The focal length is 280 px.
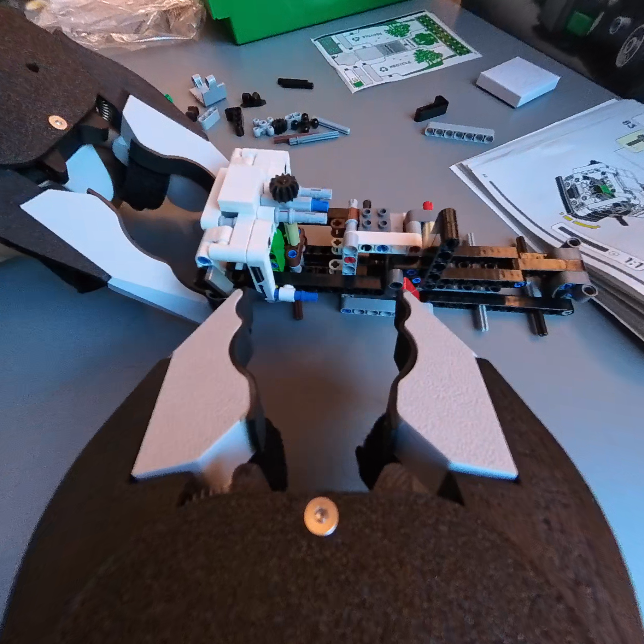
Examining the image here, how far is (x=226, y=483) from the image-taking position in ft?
0.228

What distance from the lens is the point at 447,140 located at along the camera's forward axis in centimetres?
23.9

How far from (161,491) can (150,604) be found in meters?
0.019

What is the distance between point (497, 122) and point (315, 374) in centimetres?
27.0

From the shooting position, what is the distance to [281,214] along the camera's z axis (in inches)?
5.21

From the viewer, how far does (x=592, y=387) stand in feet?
0.493

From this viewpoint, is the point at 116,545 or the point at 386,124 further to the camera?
the point at 386,124

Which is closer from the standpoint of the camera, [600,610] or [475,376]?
[600,610]

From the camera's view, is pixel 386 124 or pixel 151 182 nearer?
pixel 151 182

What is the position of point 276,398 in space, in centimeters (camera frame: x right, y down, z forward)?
(-2.5, 4.2, 15.9)

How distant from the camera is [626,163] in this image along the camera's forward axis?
210mm

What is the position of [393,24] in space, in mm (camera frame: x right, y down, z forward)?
(83, -344, 325)

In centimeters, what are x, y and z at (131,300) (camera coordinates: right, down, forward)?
(-12.6, -1.4, 19.1)

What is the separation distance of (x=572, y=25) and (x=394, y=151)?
21.2 cm

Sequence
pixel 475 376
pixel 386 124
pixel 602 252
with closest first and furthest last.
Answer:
pixel 475 376, pixel 602 252, pixel 386 124

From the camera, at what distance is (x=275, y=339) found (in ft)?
0.570

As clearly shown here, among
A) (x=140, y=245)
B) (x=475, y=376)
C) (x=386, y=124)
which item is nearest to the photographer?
(x=475, y=376)

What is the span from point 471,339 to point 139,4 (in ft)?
1.660

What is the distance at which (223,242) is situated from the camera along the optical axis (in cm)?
12.5

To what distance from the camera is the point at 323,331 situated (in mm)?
174

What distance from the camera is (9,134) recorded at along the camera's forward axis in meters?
0.116

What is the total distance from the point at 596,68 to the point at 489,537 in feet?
1.325

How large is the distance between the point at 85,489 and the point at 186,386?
0.096 ft
